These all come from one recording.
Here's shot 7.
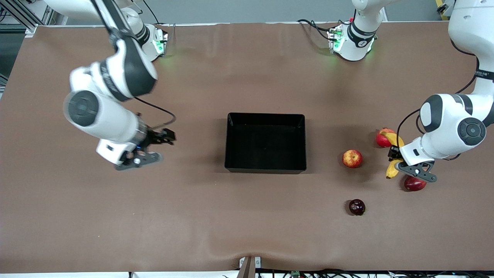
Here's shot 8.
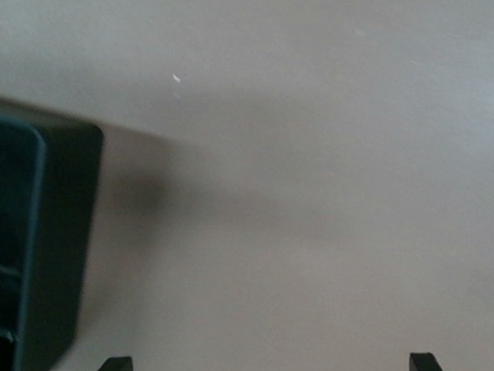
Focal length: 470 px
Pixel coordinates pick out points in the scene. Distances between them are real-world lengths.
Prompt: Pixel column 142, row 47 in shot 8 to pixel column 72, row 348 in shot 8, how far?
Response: Roughly 29.0 centimetres.

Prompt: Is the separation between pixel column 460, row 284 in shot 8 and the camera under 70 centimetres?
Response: Yes.

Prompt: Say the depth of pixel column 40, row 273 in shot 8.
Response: Roughly 34.1 centimetres.

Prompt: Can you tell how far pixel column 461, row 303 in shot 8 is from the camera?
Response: Roughly 38.7 centimetres.

